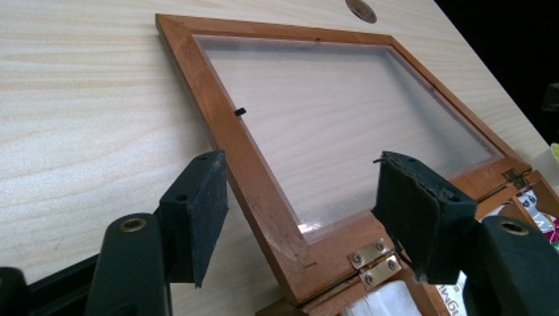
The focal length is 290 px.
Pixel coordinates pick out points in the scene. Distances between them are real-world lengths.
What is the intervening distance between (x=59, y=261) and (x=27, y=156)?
52 mm

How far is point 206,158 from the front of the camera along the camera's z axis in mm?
94

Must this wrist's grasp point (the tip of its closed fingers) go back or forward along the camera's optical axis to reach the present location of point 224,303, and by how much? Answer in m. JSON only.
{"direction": "forward", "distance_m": 0.025}

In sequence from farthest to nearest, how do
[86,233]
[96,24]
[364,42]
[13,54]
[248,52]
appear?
1. [364,42]
2. [248,52]
3. [96,24]
4. [13,54]
5. [86,233]

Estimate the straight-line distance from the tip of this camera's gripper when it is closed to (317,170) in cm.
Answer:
9.3

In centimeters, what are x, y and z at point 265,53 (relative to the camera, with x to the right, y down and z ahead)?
(-1.2, -8.8, 24.0)

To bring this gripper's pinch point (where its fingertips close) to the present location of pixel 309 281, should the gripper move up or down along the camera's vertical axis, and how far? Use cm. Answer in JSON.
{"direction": "down", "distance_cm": 4.1}

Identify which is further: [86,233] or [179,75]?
[179,75]

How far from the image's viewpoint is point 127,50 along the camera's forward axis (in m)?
0.182

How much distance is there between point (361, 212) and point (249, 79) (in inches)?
5.13

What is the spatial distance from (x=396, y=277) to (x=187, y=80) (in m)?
0.150

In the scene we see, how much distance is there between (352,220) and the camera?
0.460 ft

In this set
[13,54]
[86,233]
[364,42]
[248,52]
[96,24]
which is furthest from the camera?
[364,42]

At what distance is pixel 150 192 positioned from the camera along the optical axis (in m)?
0.148

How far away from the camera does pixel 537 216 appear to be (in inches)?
8.57

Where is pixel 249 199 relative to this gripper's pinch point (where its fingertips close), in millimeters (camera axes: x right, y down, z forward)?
(-23, 11, 13)

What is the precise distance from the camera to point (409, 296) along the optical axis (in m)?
0.133

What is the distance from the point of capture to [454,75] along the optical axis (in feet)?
1.309

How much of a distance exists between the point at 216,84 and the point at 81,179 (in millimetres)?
85

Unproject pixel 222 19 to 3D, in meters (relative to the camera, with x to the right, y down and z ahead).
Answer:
(-0.044, -0.106, 0.216)

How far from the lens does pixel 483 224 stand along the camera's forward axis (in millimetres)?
65

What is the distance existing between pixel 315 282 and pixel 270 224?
2.9 cm

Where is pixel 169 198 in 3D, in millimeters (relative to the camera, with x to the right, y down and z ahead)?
(-27, 10, 71)

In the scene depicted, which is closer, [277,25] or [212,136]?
[212,136]

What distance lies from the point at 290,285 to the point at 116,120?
0.127 metres

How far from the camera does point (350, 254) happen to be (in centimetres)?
12.5
